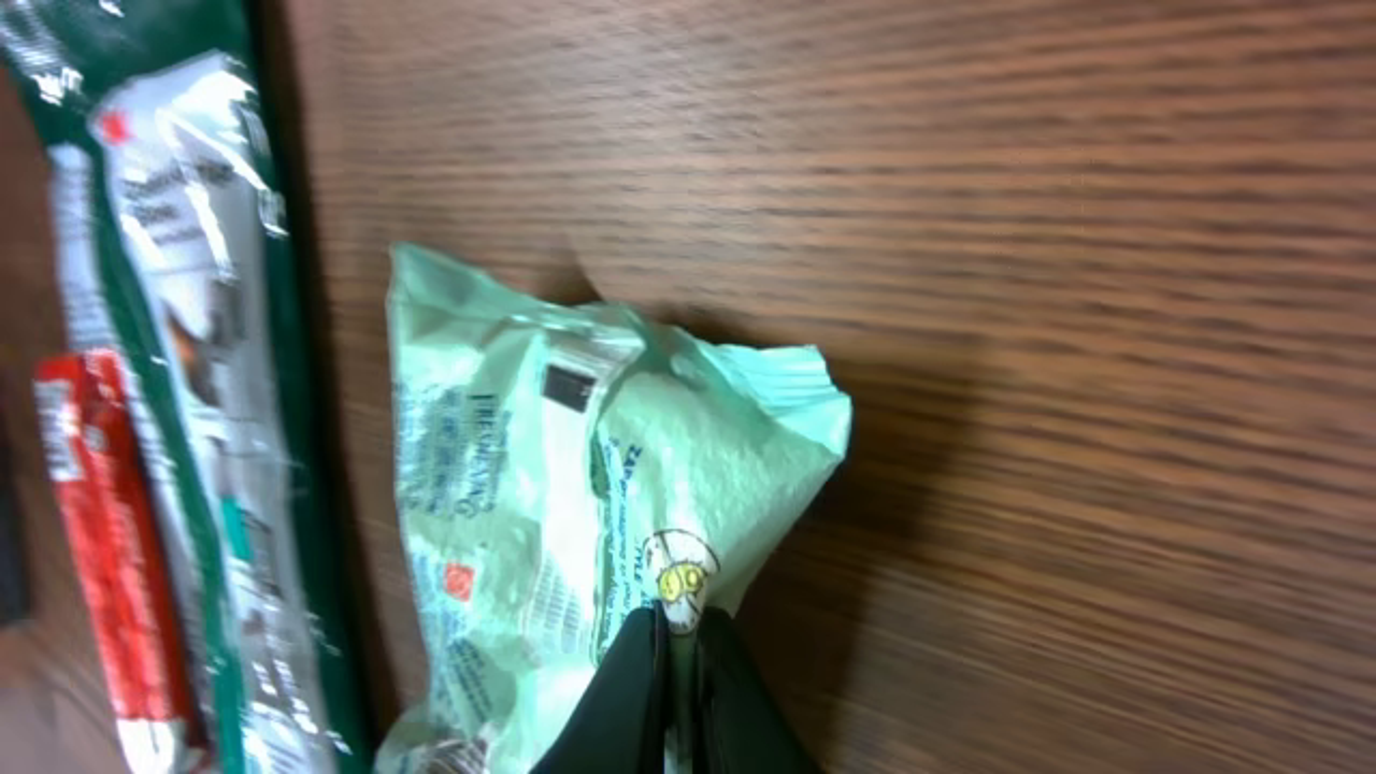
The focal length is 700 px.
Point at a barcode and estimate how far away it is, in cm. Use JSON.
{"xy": [50, 390], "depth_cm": 22.2}
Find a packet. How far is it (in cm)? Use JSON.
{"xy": [624, 450], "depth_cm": 9.3}
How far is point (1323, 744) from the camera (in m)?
0.08
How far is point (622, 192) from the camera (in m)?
0.12
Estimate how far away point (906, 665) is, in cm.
10.7
